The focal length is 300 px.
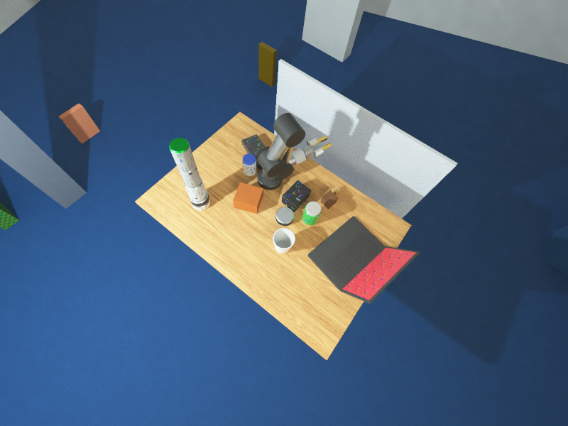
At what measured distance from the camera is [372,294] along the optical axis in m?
1.119

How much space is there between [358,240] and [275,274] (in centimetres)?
40.4

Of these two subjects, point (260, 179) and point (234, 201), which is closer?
point (234, 201)

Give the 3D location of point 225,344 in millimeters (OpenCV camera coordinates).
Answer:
(-373, 839, 1916)

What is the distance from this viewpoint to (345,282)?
4.178 feet

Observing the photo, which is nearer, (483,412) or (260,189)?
(260,189)

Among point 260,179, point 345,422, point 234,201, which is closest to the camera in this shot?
point 234,201

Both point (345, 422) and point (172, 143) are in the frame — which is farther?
point (345, 422)

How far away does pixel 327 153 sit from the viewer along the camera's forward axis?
2.019 m

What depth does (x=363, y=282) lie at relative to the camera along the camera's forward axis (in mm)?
1209

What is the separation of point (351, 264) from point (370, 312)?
935 mm

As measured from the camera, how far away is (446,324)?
6.790ft

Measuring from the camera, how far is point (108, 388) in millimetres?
1770

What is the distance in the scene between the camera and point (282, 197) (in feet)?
4.527

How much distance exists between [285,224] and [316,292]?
0.324 metres

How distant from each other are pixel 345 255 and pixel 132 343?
4.855 feet

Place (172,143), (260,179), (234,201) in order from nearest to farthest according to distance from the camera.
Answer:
(172,143)
(234,201)
(260,179)

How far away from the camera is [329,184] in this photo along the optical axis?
58.76 inches

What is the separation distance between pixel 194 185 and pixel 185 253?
1079 millimetres

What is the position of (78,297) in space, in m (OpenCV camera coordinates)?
(-1.349, 0.557, 1.973)

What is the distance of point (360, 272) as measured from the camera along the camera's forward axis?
1288mm

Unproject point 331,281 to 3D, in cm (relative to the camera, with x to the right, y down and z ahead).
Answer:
(20.3, 29.0, 127.3)

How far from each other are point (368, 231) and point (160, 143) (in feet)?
6.452
